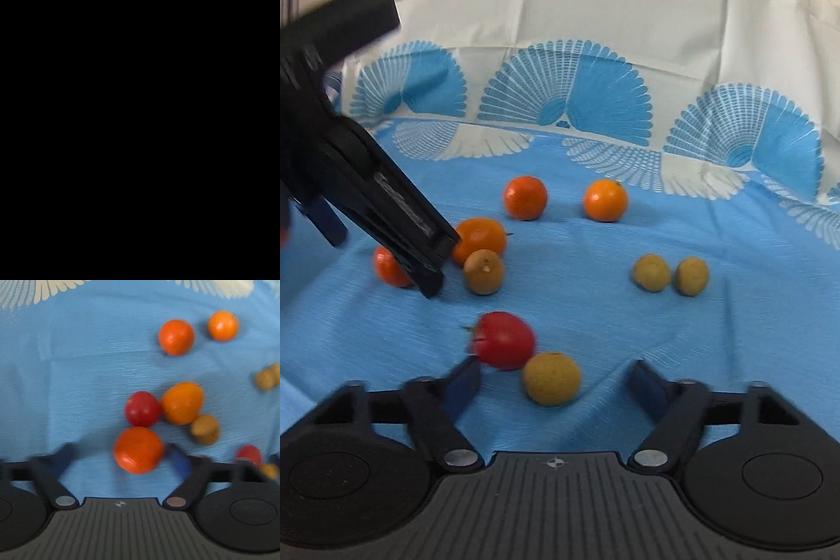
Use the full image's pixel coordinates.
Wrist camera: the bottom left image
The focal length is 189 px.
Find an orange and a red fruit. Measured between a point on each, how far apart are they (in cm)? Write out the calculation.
Orange: pixel (138, 450), depth ≈ 12.9 cm
Red fruit: pixel (143, 409), depth ≈ 14.8 cm
Offset across the image ≈ 2.9 cm
Depth offset = 14.8 − 12.9 = 1.9 cm
Distance = √(offset across the image² + depth offset²) = √(2.9² + 1.9²) = 3.5 cm
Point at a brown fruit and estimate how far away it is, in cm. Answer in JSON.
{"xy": [204, 430], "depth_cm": 14.3}
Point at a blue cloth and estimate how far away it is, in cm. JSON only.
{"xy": [51, 373], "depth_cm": 17.9}
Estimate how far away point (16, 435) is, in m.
0.156
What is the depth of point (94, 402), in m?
0.169
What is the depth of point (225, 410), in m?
0.168
